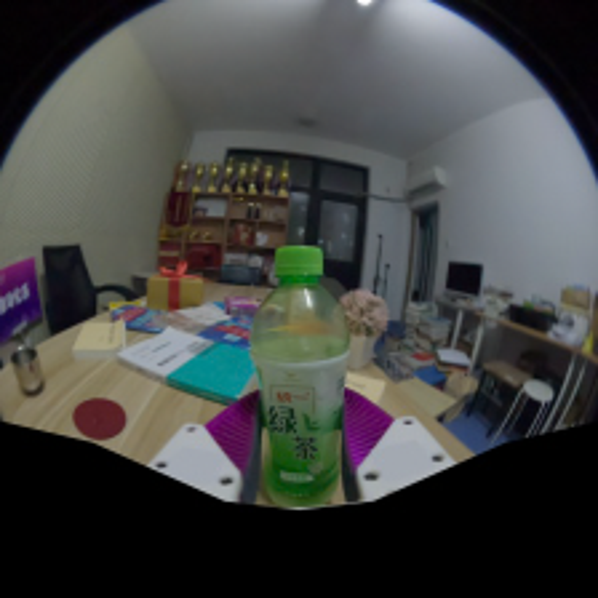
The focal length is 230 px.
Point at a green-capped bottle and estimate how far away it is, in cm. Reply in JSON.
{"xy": [300, 380], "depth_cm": 9.9}
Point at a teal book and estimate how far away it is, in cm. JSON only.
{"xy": [214, 369], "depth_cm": 34.9}
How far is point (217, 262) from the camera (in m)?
3.001
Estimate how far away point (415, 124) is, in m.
2.143
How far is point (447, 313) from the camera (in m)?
2.514
